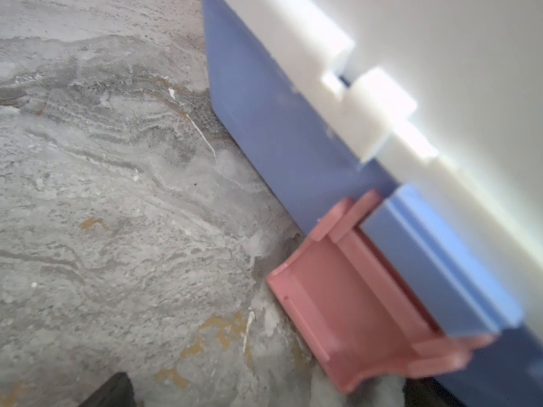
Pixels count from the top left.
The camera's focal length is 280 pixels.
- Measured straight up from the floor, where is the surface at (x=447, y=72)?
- 9.1 cm
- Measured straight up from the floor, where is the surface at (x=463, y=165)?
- 8.2 cm
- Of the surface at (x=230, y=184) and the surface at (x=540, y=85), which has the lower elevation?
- The surface at (x=230, y=184)
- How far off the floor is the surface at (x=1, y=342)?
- 0.0 cm
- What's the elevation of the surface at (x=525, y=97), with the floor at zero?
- 9.5 cm
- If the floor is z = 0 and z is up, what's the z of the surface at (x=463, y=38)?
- 9.6 cm
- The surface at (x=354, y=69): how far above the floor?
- 8.1 cm
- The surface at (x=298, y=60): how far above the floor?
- 7.7 cm
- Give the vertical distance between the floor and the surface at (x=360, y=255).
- 4.8 cm
